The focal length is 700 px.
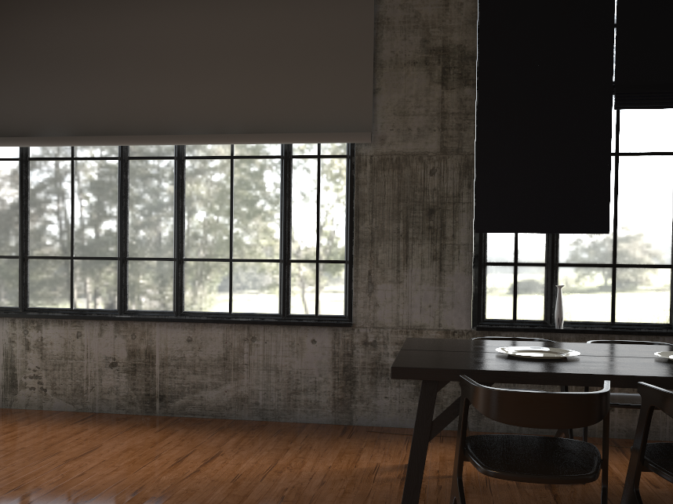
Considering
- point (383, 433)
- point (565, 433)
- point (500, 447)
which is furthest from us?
point (383, 433)

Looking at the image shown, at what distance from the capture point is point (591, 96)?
645cm

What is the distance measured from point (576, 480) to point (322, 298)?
154 inches

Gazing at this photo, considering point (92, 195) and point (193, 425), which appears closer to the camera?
point (193, 425)

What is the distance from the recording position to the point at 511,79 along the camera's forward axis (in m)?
6.57

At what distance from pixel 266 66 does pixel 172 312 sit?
2.64m

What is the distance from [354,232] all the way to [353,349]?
1.14 metres

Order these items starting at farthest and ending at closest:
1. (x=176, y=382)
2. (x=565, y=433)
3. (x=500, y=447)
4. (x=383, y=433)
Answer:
(x=176, y=382) → (x=383, y=433) → (x=565, y=433) → (x=500, y=447)

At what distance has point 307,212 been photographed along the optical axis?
273 inches

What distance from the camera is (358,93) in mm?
6738

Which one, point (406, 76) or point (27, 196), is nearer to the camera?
point (406, 76)

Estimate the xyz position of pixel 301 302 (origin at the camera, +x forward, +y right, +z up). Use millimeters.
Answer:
(6926, -349, -502)

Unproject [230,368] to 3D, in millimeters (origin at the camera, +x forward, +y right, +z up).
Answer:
(6920, -1064, -1170)

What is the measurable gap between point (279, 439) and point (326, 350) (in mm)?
1032

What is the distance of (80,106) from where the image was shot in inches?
283

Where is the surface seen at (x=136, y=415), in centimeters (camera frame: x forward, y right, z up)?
(701, -203, -167)

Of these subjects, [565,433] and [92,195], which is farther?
[92,195]

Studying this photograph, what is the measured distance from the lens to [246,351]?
271 inches

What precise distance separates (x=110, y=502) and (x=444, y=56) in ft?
15.8

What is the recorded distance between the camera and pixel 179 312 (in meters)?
7.10

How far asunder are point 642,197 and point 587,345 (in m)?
2.06

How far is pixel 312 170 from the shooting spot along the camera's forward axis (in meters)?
6.93

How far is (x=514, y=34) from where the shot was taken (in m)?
6.57
